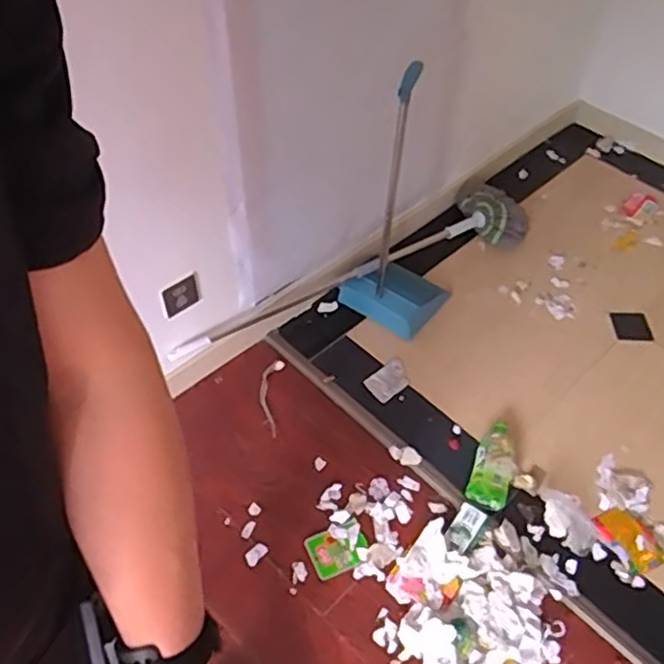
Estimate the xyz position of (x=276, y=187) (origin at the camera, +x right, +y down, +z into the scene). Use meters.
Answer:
(-0.141, -0.365, 1.656)

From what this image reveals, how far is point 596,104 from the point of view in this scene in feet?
7.975

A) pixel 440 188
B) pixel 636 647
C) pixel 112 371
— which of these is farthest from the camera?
pixel 440 188

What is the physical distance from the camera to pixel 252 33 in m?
1.531

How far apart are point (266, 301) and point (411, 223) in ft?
1.782

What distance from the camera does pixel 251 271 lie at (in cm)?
165.8

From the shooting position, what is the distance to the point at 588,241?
203.8 centimetres

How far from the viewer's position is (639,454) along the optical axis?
5.112 feet

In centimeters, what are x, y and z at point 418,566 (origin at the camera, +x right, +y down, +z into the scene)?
(18.0, 49.0, 137.3)

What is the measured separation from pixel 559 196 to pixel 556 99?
0.557 meters

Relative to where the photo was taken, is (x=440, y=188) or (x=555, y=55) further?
(x=440, y=188)

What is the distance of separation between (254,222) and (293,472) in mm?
630

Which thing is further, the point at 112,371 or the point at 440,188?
the point at 440,188

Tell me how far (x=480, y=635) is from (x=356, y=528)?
32.6 cm

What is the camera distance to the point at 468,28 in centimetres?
171.2

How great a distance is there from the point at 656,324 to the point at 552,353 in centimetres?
29.0

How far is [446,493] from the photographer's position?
147.9cm

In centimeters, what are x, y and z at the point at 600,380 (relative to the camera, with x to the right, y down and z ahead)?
(69.2, 12.6, 169.9)

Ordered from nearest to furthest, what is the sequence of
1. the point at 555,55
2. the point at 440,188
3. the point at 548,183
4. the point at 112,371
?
the point at 112,371 < the point at 555,55 < the point at 440,188 < the point at 548,183

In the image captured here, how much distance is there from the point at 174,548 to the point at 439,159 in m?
1.671

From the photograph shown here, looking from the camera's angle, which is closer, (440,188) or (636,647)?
(636,647)

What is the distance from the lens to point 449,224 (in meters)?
2.081

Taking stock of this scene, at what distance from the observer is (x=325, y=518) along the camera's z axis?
146.2cm
